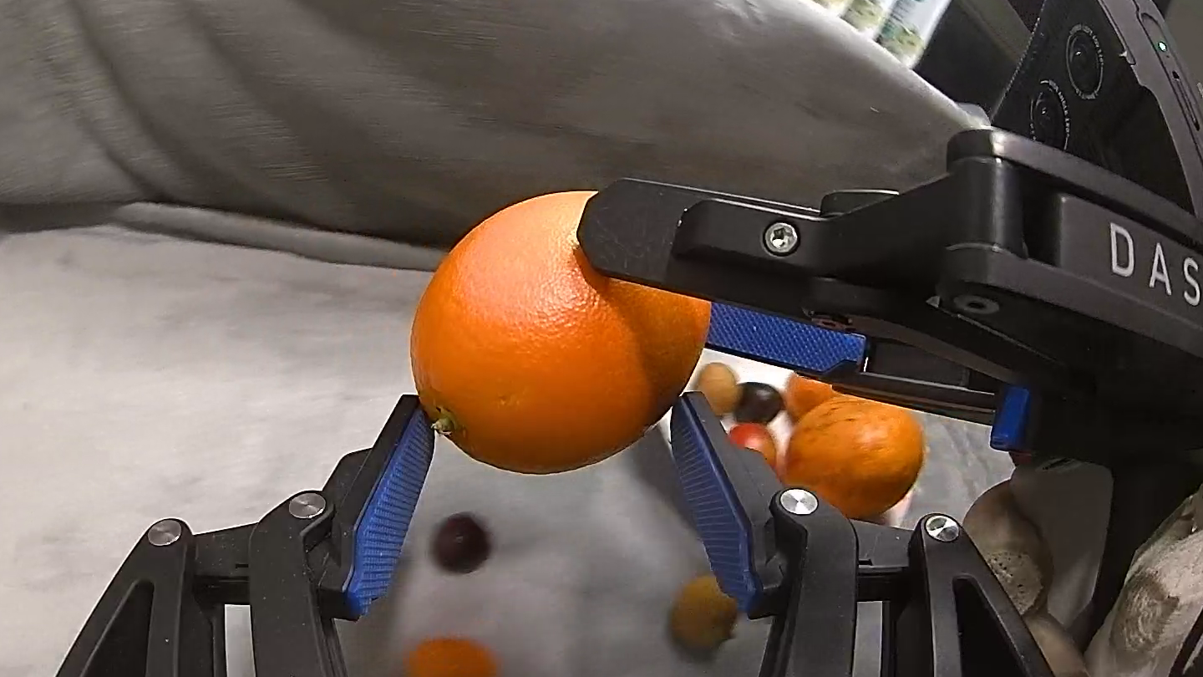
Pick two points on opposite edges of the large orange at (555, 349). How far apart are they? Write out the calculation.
Real size ~ 5.6 cm
Edge pixels: (451, 252), (643, 431)
Apparent size = sqrt((643 - 451)**2 + (431 - 252)**2) = 262 px
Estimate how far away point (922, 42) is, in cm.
41.8
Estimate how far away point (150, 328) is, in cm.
17.9
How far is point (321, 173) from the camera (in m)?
0.222
